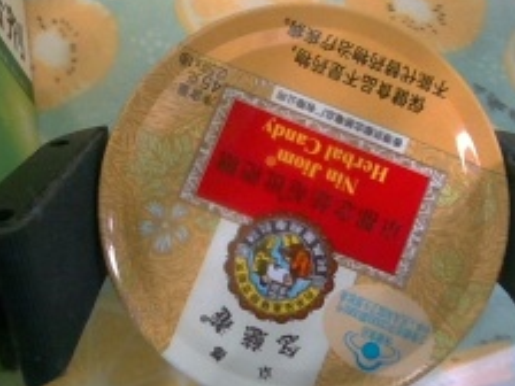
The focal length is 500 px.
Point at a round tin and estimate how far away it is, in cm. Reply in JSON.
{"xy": [304, 203], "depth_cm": 7.8}
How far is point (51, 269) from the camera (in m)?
0.070
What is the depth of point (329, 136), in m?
0.079
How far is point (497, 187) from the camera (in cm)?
7.8
